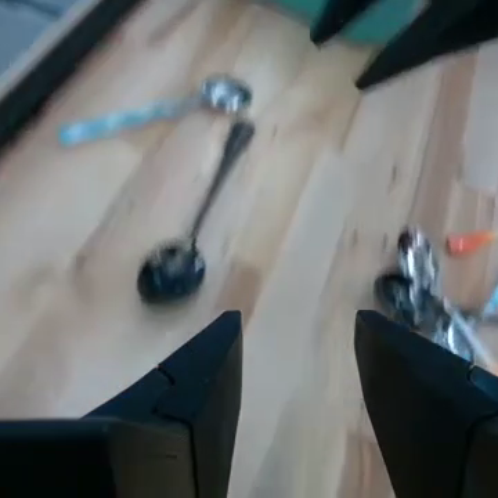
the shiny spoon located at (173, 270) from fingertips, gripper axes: 2.7 inches to the left, then 2.4 inches down, then 7.4 inches forward
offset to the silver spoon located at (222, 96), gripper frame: 1.8 inches to the left, then 2.0 inches up, then 13.6 inches forward
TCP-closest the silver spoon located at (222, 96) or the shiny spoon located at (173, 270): The shiny spoon
